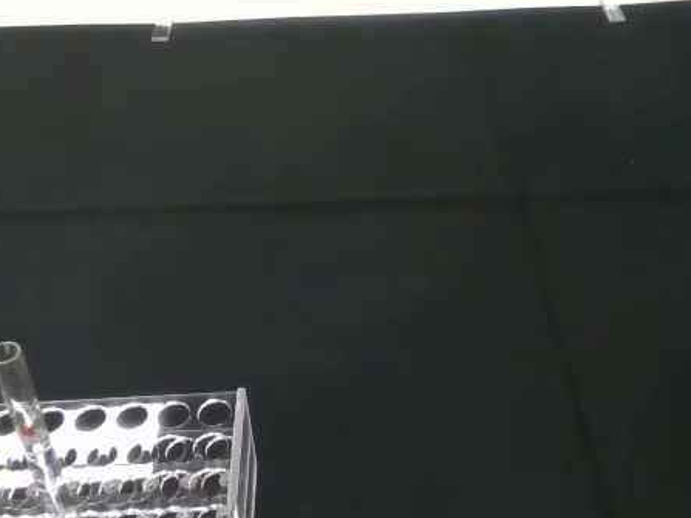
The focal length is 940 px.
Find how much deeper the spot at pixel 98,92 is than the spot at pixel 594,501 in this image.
The gap is 36.6 cm.
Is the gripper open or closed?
That can't be told, because no gripper fingers are clearly visible in the photo.
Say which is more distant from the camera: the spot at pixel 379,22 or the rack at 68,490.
It's the spot at pixel 379,22.
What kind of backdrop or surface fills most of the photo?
A dark, nearly black sheet with visible creases fills most of the photo.
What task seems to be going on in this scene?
It seems to involve putting a test tube into a rack or taking one out.
